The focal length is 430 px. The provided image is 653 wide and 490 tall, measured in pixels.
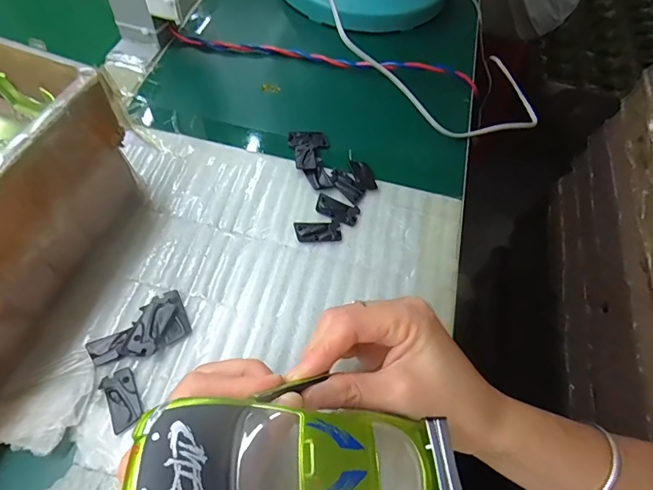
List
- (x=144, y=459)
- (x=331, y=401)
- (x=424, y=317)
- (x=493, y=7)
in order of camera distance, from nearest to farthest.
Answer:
(x=144, y=459)
(x=331, y=401)
(x=424, y=317)
(x=493, y=7)

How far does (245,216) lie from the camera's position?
31.8cm

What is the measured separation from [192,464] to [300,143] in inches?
10.48

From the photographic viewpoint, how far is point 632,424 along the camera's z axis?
0.51 meters

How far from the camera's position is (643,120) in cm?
63.2

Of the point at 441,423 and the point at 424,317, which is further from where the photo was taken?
the point at 424,317

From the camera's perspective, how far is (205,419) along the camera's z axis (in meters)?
0.17

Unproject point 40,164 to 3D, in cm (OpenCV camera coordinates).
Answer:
(-15.0, -4.2, 22.3)

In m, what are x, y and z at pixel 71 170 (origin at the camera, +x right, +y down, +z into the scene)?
(-0.145, -0.042, 0.242)

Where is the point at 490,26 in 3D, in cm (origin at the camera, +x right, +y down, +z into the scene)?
(39.2, -52.3, 102.4)

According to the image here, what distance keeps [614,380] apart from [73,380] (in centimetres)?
63.1

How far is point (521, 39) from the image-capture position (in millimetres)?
1001

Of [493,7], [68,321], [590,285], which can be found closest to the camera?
[68,321]

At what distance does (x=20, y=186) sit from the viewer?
21.9cm

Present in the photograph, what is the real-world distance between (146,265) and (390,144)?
22.4 centimetres

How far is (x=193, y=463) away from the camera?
0.506ft

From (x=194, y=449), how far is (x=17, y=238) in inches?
6.30

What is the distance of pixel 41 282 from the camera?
0.26 m

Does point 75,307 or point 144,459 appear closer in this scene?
point 144,459

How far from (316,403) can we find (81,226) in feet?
0.63

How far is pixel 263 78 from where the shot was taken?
0.41 metres

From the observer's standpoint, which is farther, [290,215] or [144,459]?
[290,215]

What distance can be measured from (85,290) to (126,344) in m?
0.05
